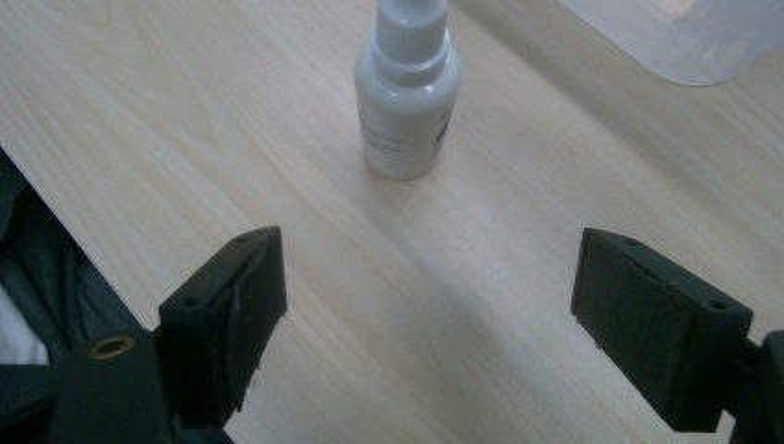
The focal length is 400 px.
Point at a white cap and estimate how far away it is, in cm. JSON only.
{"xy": [413, 37], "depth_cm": 9.2}
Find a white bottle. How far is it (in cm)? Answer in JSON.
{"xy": [407, 71], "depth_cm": 10.0}
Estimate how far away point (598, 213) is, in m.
0.15
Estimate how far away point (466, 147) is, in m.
0.16
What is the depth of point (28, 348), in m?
0.22
